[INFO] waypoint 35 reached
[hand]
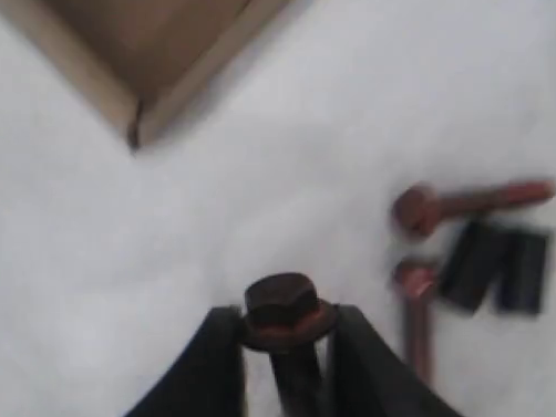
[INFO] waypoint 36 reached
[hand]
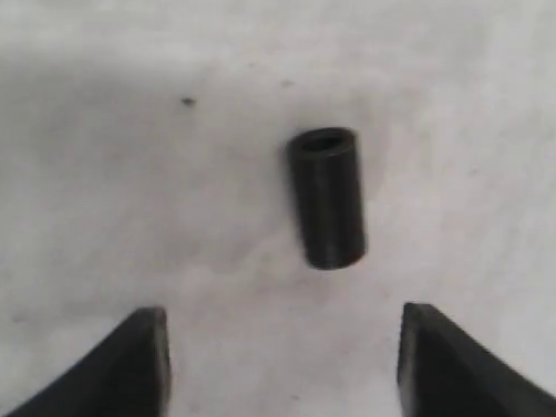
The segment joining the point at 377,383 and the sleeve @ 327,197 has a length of 75 millimeters.
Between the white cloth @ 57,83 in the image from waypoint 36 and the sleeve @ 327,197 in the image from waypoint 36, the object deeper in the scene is the sleeve.
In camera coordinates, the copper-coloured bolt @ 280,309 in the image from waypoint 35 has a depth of 104 millimeters.
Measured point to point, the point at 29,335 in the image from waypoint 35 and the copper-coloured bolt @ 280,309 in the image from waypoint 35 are 123 millimeters apart.
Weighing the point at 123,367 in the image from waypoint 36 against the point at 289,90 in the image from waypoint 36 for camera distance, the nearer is the point at 123,367 in the image from waypoint 36.
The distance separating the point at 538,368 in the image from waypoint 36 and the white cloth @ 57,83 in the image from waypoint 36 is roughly 206 millimeters.
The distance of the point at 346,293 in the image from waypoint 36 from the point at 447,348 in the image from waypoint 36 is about 65 millimeters.
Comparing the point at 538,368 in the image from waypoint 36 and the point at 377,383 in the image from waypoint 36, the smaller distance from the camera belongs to the point at 377,383 in the image from waypoint 36.
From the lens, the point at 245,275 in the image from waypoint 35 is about 199 millimeters away.
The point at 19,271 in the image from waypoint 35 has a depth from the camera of 189 millimeters.
